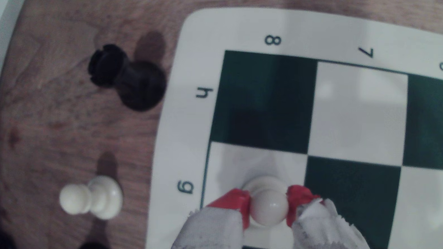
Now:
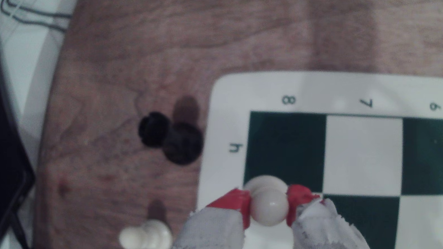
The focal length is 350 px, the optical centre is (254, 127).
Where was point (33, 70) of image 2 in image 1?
[1, 13]
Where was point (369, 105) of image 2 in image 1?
[370, 55]
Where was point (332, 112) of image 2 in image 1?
[324, 58]
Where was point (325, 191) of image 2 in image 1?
[311, 153]
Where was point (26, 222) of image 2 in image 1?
out of view
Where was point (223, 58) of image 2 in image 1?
out of view
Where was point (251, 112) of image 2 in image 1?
[226, 52]
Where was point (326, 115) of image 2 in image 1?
[317, 61]
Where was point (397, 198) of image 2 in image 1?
[398, 168]
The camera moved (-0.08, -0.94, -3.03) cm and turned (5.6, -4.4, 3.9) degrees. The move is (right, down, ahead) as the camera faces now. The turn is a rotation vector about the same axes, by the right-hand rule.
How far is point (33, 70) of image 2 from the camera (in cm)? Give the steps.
Match in image 1: (1, 13)
Lens distortion: too large to triangulate
Depth by eye: about 23.2 cm
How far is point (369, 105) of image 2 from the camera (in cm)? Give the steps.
Match in image 1: (370, 55)
Lens distortion: too large to triangulate
Depth by eye: about 16.0 cm
